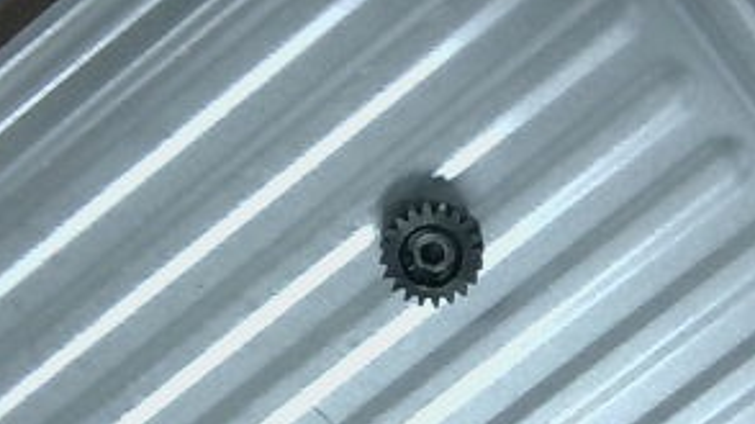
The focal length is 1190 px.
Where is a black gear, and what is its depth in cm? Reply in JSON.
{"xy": [432, 240], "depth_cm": 24.3}
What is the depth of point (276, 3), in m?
0.241
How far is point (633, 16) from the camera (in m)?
0.243
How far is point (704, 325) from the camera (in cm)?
25.5
